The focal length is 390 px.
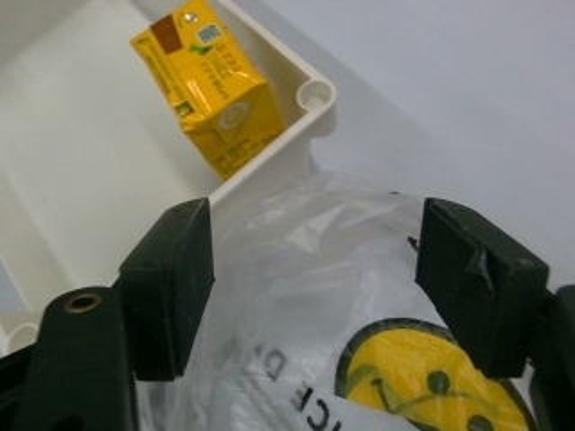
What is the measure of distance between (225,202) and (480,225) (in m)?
0.121

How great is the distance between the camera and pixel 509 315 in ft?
0.234

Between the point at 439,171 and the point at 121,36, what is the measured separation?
11.02 inches

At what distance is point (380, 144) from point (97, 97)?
0.741 ft

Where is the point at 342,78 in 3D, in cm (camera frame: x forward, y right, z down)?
(28.2, 4.0, -10.0)

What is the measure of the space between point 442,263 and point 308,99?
0.402 feet

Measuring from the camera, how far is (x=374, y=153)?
25.8cm

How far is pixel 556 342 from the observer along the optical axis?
0.210ft

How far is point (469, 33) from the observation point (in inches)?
10.73

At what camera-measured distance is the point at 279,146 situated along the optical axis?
18.0 centimetres

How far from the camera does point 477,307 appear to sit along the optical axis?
7.8cm

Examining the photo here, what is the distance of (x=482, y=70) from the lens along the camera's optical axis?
261 mm

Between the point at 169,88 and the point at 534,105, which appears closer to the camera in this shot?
the point at 169,88

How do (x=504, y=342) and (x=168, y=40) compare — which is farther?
(x=168, y=40)

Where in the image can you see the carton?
[211, 85]

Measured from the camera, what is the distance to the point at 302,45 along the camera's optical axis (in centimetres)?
29.9

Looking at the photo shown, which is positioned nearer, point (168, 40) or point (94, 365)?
point (94, 365)

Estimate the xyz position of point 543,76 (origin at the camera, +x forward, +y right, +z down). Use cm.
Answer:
(25.1, 16.8, -9.1)
